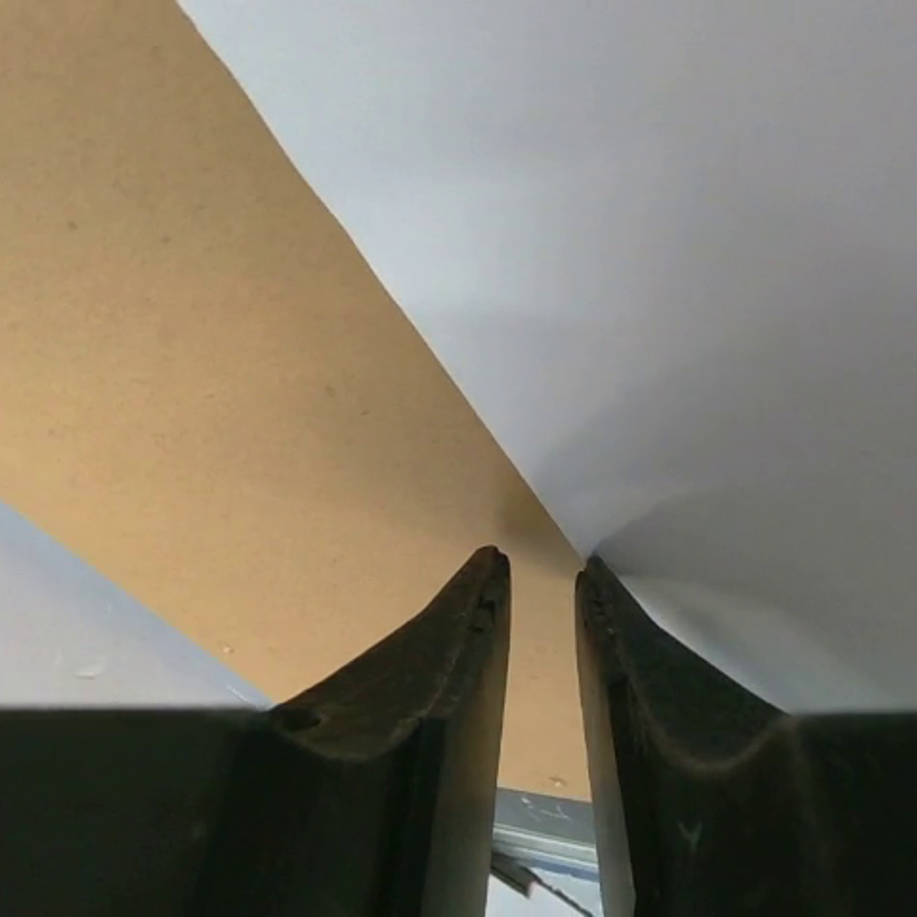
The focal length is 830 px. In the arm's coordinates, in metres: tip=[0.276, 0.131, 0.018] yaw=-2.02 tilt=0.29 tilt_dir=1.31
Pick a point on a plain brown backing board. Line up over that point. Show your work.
Plain brown backing board: pixel (65, 272)
Going straight down, the gripper lands at: (546, 548)
Gap right in the image ≈ -0.078 m
Gap up in the image ≈ 0.046 m
Image right, in the arm's axes = (cos(yaw), sin(yaw)) = (cos(-2.02), sin(-2.02)) = (-0.434, -0.901)
Image up, in the arm's axes = (-sin(yaw), cos(yaw)) = (0.901, -0.434)
Move = gap right * image right + gap up * image up = -0.078 * (-0.434, -0.901) + 0.046 * (0.901, -0.434) = (0.075, 0.050) m
Target = tip + move = (0.276, 0.131) + (0.075, 0.050) = (0.351, 0.181) m
Length of the move = sqrt(0.075^2 + 0.050^2) = 0.090 m
Lined up already (within 0.02 m)? 0.090 >= 0.02, so no
